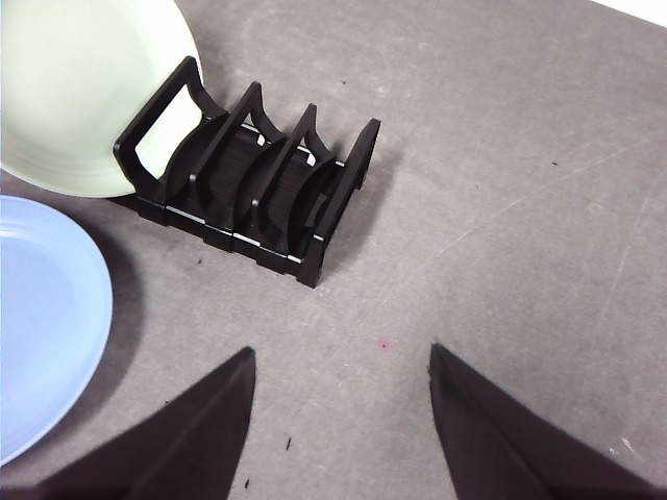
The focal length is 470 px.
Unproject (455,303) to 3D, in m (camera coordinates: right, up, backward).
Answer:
(0.093, -0.045, -0.381)

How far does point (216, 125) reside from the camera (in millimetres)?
401

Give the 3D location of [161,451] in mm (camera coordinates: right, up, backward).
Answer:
(-29, -32, -75)

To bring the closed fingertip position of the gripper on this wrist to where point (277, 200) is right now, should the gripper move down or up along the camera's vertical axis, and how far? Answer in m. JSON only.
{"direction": "up", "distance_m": 0.068}

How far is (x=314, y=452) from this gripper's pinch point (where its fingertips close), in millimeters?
225

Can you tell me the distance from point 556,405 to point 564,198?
0.641ft

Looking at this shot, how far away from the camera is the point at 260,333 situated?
0.351 meters

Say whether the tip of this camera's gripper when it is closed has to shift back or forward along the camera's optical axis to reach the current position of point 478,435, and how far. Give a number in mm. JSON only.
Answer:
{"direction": "back", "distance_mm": 37}

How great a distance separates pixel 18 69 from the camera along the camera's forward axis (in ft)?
1.073

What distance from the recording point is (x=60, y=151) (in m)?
0.340

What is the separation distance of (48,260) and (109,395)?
0.114m

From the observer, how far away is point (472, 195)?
434mm

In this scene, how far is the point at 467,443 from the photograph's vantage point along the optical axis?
0.306 ft

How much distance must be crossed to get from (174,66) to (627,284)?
1.402 ft

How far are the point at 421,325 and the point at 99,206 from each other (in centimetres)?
27.6

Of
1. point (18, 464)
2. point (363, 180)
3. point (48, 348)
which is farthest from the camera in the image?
point (363, 180)

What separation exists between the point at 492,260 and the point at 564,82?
0.252 metres

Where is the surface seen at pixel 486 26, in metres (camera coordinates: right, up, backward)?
(0.167, 0.258, -0.547)

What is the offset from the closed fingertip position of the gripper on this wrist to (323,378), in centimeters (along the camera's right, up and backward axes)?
(-1.4, -6.5, -21.8)

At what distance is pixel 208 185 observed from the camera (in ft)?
1.116

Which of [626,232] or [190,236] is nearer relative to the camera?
[190,236]

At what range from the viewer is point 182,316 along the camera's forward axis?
1.149ft

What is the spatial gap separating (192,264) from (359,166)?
0.498 feet

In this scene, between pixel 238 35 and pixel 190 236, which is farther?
pixel 238 35

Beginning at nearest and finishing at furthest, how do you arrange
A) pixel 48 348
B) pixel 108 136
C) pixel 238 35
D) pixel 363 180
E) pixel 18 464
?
pixel 18 464 < pixel 48 348 < pixel 108 136 < pixel 363 180 < pixel 238 35

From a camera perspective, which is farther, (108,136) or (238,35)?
(238,35)

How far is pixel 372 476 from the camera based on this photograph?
1.038 ft
